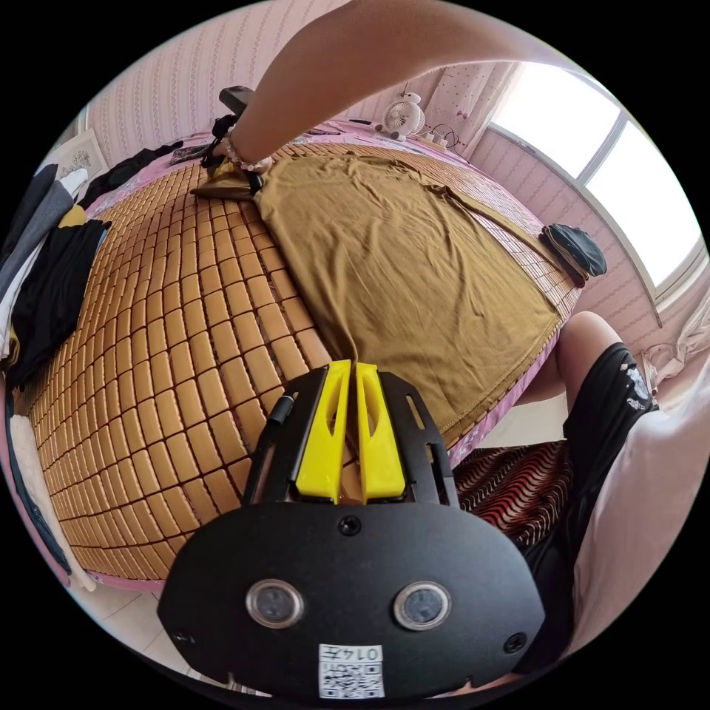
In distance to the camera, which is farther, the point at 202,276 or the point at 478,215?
the point at 478,215

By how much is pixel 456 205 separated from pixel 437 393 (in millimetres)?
435

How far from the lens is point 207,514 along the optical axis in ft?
0.34

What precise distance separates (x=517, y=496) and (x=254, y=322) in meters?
0.45

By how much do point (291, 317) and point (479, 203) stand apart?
0.64m

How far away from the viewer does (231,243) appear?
19.1 cm

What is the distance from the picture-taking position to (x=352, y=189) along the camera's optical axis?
0.29 meters

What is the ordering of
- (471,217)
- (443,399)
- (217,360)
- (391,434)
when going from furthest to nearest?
1. (471,217)
2. (443,399)
3. (217,360)
4. (391,434)

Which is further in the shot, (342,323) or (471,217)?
(471,217)

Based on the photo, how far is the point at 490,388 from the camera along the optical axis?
0.19 m

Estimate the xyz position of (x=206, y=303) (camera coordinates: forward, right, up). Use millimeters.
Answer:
(159, -139, 54)

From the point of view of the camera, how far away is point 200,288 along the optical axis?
6.42 inches

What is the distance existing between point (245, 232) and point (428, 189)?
41.8cm

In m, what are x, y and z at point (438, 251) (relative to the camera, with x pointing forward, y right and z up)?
(0.258, 0.117, 0.156)

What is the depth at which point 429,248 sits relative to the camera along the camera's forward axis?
0.26m

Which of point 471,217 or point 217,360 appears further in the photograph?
point 471,217

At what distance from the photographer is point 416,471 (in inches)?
2.55

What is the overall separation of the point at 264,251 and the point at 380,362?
17.1cm

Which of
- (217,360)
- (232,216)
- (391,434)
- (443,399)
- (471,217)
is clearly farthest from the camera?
(471,217)

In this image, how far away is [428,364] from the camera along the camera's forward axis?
18.2 centimetres

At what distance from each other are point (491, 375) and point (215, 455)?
0.862 feet

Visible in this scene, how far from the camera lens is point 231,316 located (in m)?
0.16

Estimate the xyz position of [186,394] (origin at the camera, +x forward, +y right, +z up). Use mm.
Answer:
(131, -136, -26)
